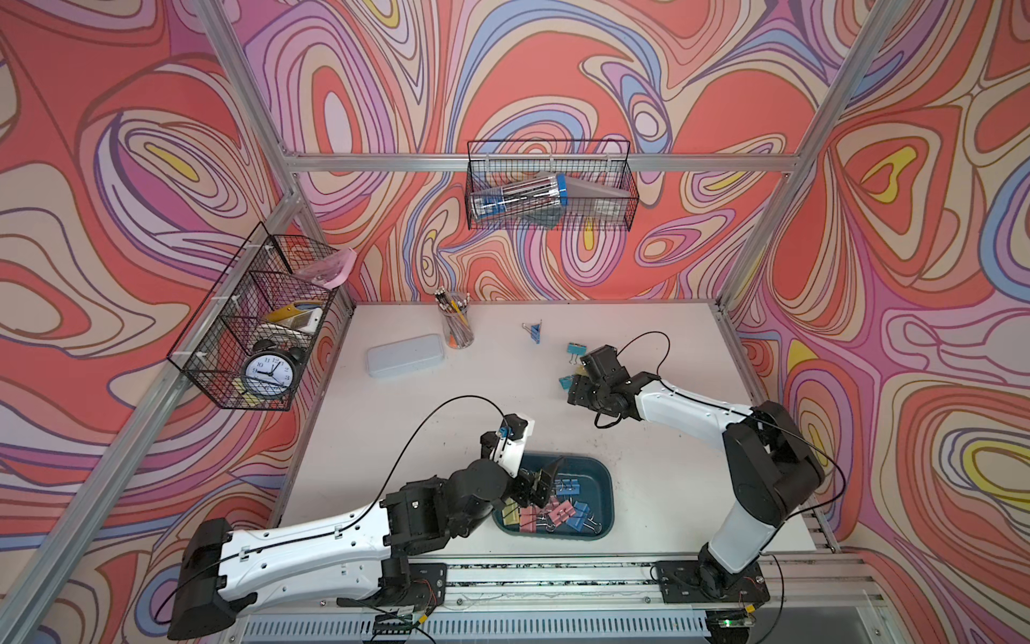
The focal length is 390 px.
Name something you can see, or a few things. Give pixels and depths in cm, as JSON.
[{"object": "translucent plastic case", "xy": [405, 355], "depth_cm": 108.6}, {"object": "glass pencil cup", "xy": [458, 323], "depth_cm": 105.4}, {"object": "black alarm clock", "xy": [270, 372], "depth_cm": 69.0}, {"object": "pink item in basket", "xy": [330, 271], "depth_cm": 78.5}, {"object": "yellow white box in basket", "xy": [304, 315], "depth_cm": 75.9}, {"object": "clear tube with blue cap", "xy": [548, 191], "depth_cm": 79.6}]
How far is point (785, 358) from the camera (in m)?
0.984
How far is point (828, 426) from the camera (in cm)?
85.3
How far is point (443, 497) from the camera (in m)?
0.529
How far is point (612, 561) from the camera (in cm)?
78.0
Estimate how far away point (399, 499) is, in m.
0.523
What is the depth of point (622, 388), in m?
0.683
